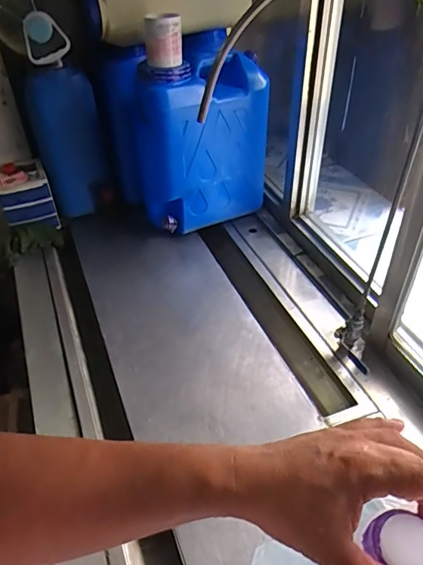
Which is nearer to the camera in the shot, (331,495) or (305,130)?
(331,495)

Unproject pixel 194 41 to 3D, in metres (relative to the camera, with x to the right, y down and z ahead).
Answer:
(-0.042, -0.576, 1.135)

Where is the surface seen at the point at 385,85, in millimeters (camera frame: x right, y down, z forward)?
(496, -562, 1364)

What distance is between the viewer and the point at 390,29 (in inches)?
47.06

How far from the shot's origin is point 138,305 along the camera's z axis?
1.07m

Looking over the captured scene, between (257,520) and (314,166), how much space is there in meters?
1.00

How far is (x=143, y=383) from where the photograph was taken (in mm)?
907

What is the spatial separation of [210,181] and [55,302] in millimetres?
480

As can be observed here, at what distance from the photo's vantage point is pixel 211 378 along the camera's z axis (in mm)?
896

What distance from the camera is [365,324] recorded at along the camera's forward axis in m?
0.95

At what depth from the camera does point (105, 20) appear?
1041mm

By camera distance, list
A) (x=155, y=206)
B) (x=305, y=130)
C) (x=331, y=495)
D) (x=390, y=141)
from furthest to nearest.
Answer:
(x=390, y=141) > (x=155, y=206) > (x=305, y=130) > (x=331, y=495)

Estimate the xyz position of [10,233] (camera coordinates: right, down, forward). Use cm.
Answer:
(-55.0, -13.4, 125.5)

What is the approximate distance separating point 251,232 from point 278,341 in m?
0.36

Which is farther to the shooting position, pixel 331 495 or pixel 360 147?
pixel 360 147

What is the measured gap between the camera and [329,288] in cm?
110.1

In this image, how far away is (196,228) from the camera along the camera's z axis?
1262mm

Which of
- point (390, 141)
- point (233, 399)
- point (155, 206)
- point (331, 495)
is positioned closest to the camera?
point (331, 495)

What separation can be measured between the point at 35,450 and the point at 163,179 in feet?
3.13

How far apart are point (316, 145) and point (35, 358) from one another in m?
0.81

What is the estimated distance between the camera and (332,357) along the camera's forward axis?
0.94 meters

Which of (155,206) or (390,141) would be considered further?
(390,141)

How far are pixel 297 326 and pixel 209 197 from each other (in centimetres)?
41.2
